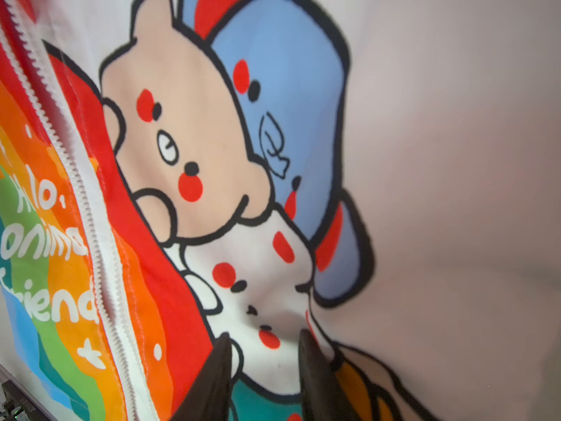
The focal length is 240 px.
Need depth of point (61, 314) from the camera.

17.2 cm

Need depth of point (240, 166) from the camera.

8.8 cm

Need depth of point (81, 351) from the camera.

17.6 cm

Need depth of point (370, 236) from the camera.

7.1 cm

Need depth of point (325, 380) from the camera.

6.9 cm

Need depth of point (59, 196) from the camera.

14.9 cm

